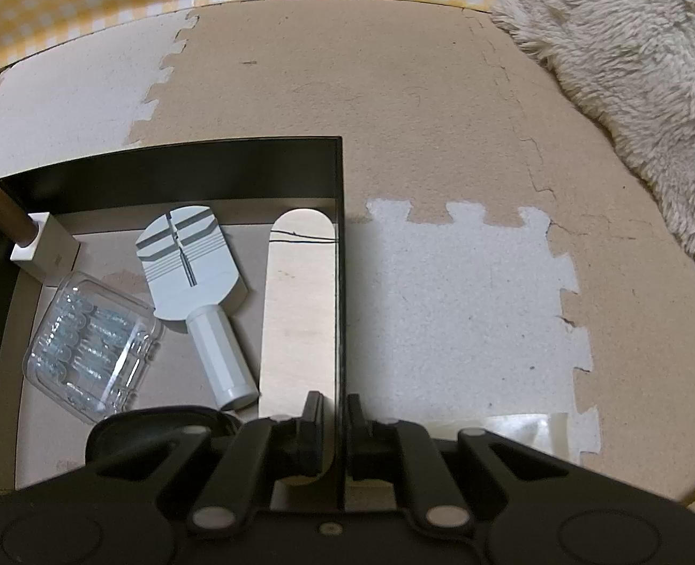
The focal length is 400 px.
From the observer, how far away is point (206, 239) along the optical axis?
0.20 metres

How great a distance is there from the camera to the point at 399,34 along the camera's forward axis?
314 mm

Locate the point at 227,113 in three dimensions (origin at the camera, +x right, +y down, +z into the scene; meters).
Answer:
(-0.087, -0.125, 0.265)

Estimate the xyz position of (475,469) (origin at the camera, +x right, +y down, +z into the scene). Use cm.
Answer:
(2.7, 3.9, 7.4)

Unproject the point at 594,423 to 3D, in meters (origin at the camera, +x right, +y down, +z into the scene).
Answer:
(0.139, 0.076, 0.181)

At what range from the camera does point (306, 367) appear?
0.18 metres

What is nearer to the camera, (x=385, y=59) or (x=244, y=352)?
(x=244, y=352)

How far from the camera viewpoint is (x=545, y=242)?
227 millimetres

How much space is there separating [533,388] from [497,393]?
0.070 ft

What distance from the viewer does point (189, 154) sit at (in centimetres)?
16.9

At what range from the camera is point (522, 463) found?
0.07 metres

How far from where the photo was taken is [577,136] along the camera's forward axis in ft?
0.88

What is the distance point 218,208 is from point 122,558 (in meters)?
0.19

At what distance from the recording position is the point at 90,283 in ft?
0.65

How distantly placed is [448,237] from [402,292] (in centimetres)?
4.5

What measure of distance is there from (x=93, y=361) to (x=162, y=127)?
0.18 m

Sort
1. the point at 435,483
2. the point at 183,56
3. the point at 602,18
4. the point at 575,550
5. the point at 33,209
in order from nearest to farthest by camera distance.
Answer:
the point at 575,550 < the point at 435,483 < the point at 33,209 < the point at 602,18 < the point at 183,56

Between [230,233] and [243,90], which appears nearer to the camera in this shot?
[230,233]

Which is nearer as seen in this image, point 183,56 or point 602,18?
point 602,18

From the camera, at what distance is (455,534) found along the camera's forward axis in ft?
0.16

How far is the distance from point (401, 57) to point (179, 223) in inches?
9.12

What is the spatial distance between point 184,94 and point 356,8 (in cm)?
19.6

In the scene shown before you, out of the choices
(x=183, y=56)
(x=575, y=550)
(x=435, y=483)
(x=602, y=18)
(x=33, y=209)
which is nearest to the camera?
(x=575, y=550)
